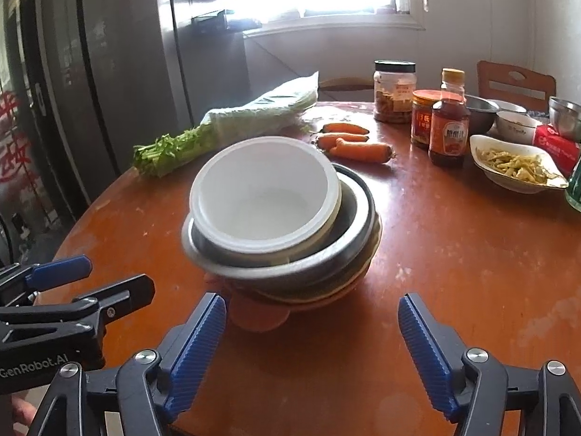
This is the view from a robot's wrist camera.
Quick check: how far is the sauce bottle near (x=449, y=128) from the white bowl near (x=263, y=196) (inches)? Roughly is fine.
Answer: 12
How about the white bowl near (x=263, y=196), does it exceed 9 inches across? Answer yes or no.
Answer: no
